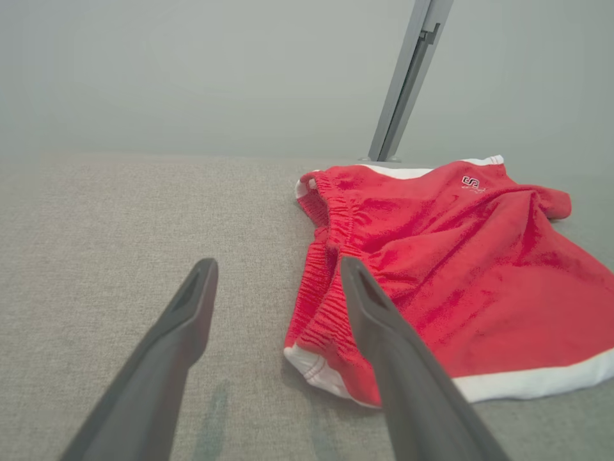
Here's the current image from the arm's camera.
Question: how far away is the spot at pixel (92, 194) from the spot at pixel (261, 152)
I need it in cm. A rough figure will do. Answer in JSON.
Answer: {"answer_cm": 40}

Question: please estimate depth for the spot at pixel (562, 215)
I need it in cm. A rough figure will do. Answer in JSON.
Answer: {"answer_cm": 32}

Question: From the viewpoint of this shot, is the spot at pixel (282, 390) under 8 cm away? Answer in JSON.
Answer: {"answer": false}

